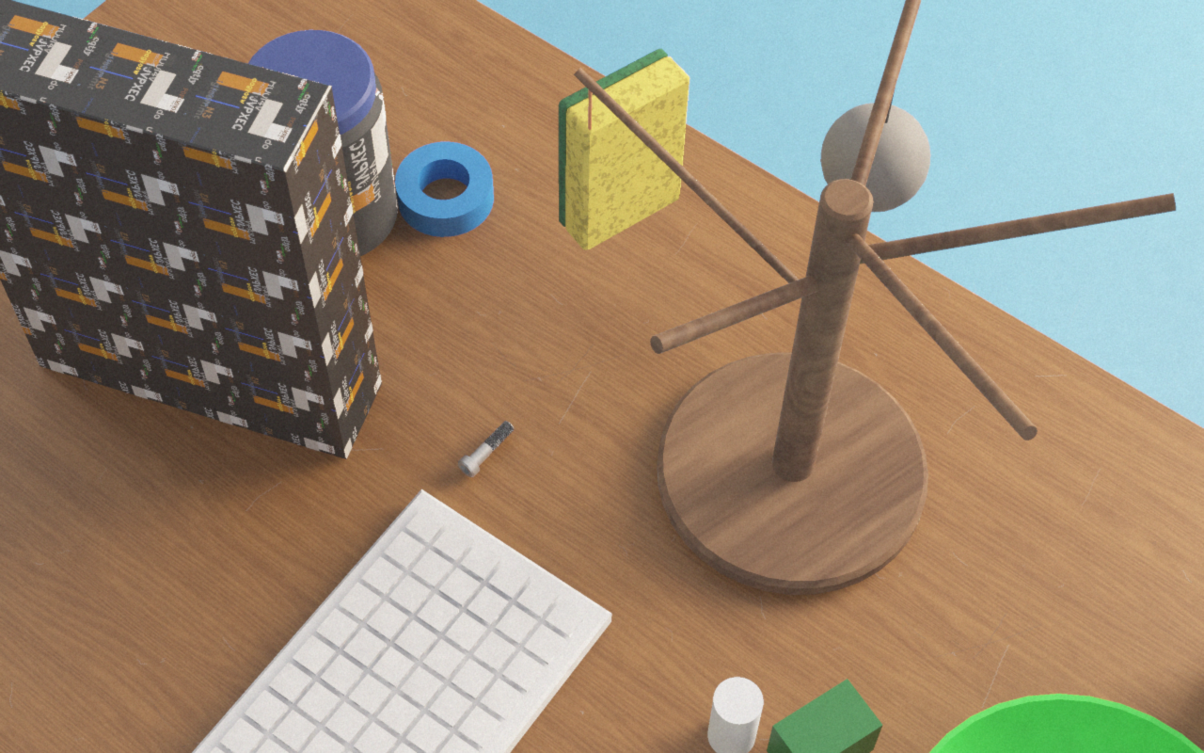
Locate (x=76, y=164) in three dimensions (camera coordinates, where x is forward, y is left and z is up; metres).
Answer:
(0.879, 0.252, 0.102)

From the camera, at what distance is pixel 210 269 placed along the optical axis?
0.92 meters

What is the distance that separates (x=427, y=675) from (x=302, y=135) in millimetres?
297

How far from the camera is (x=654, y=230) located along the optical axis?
1.14 meters

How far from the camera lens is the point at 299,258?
883 mm

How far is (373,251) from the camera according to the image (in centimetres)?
112.6

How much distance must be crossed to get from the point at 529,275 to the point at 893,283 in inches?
14.42

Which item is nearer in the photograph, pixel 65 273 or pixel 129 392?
pixel 65 273

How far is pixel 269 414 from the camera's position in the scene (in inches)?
40.61

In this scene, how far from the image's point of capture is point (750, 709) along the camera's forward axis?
919mm

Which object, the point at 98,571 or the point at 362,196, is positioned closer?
the point at 98,571

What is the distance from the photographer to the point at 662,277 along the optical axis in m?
1.12

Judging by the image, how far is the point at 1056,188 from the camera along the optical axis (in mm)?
1970

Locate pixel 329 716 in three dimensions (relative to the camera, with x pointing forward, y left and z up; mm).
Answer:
(950, 141, -176)

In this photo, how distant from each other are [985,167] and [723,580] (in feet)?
3.57

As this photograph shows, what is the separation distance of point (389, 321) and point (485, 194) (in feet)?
0.33

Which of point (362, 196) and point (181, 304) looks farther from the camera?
point (362, 196)
